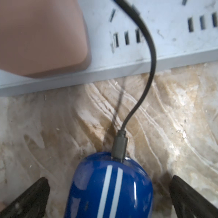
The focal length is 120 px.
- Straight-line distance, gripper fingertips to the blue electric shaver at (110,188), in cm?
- 2.9cm.
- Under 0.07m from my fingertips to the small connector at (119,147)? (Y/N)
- Y.
